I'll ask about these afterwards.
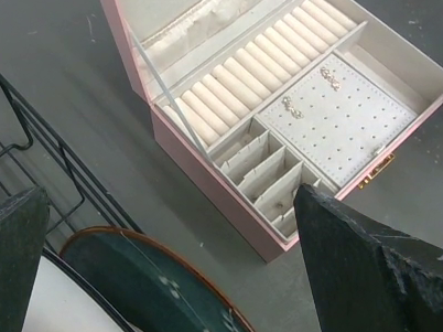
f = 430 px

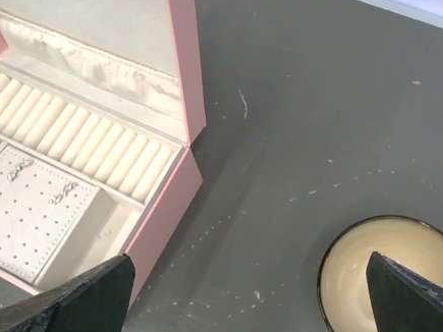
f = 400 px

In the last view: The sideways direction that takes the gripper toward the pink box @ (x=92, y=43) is left.
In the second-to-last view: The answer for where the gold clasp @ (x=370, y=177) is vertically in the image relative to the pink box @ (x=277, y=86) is down.
